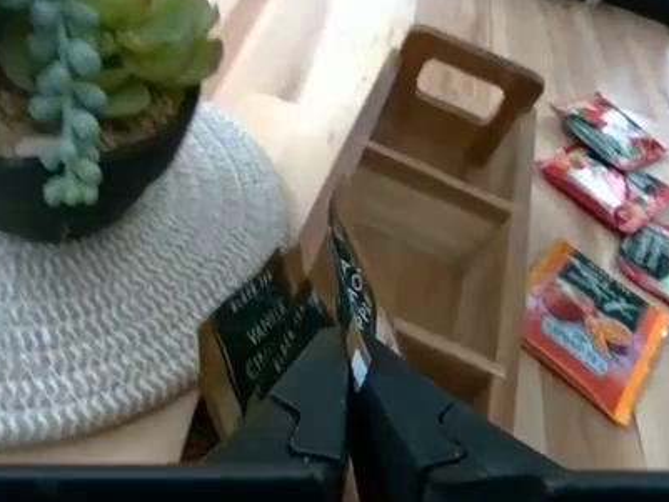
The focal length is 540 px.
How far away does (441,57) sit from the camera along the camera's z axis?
260 mm

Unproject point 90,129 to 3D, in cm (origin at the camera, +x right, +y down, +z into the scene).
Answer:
(-6.3, -3.2, 13.7)

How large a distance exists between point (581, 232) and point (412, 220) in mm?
126

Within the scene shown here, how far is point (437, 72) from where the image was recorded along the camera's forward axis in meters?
0.37

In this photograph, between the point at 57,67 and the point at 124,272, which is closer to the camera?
the point at 57,67

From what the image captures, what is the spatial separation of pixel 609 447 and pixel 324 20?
0.30m

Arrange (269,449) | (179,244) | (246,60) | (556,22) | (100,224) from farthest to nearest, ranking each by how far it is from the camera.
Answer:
(556,22) > (246,60) > (179,244) > (100,224) > (269,449)

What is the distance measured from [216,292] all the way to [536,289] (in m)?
0.15

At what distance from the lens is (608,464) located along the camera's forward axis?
0.21 metres

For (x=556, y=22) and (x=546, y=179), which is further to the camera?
(x=556, y=22)

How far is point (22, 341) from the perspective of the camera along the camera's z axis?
166 mm

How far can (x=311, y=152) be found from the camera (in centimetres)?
27.9

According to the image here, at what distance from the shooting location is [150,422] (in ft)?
0.55

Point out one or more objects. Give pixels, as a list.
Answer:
- dark sachet [352, 294]

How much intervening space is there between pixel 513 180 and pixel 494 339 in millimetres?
84

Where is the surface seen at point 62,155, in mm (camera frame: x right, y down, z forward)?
(-71, -25, 136)

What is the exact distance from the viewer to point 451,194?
0.21 metres

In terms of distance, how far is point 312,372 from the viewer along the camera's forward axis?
0.08 meters
